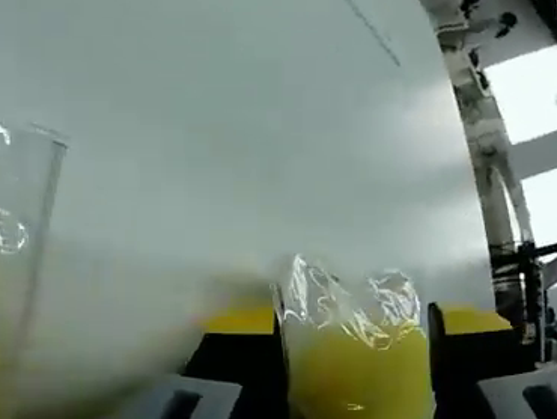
For this photo, is the yellow block seen at (359,374) or the white table seen at (220,67) closer to the camera? Tell me briefly.

The yellow block is the nearer one.

Depth reading at the point at (524,35)? Tell me briefly.

It's roughly 371.6 cm from the lens.

If I drew a straight line from the white table seen at (220,67) to the point at (524,35), how long would it be? Tell me briefly.

It's about 626.7 cm.

